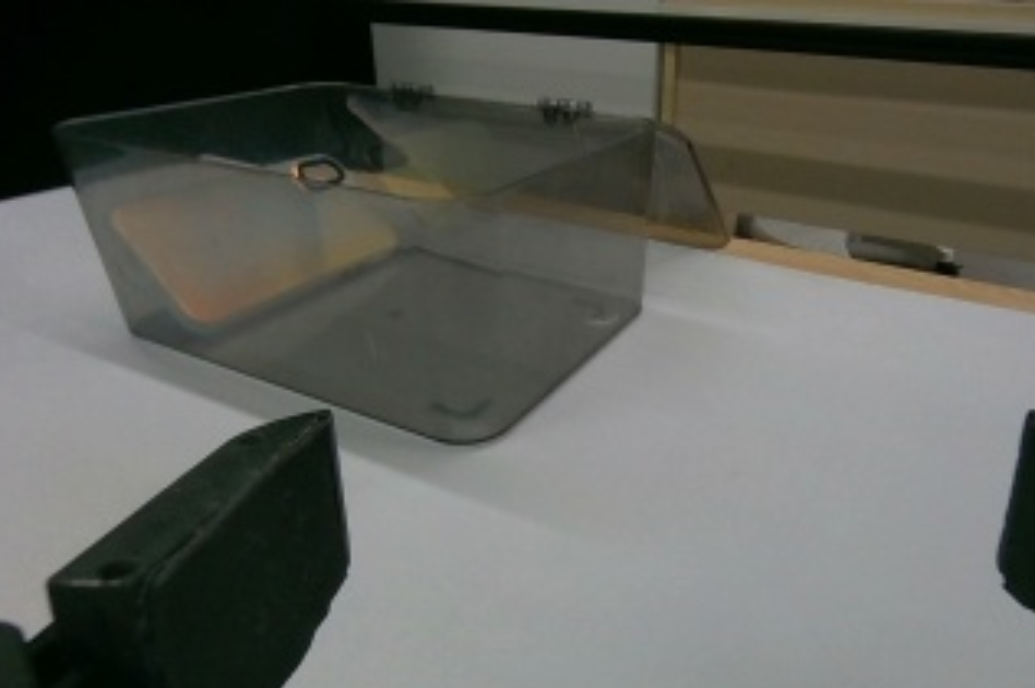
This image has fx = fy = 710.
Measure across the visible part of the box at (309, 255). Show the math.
Real size ≈ 25.1 cm
Edge pixels: (97, 238), (639, 283)
Size in the image = √((639 − 97)² + (283 − 238)²) = 544 px
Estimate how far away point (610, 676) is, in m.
0.191
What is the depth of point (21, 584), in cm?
21.2
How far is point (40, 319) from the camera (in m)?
0.365
